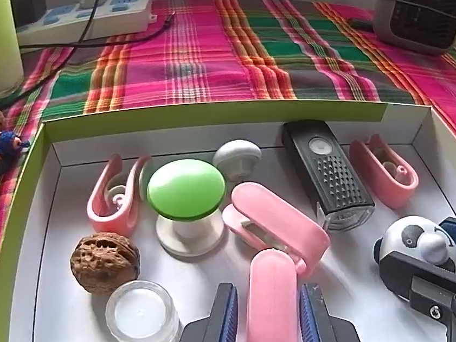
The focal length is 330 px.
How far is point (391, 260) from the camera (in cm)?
13.4
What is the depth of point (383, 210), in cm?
18.2
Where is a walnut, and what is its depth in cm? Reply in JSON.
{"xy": [104, 262], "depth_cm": 11.6}
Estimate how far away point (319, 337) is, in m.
0.087
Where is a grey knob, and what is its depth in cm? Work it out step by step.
Position in the image: (238, 158)
Opposite edges: (226, 142), (250, 175)
Apparent span = √((250 − 226)² + (175 − 142)²) = 41 px
True span ≈ 2.2 cm
Distance from the camera = focal length × true span ÷ apparent span = 330 × 2.2 ÷ 41 = 17.7 cm
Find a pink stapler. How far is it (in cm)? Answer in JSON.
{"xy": [278, 227], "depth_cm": 13.8}
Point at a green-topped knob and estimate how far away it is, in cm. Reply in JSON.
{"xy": [186, 205], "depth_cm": 13.1}
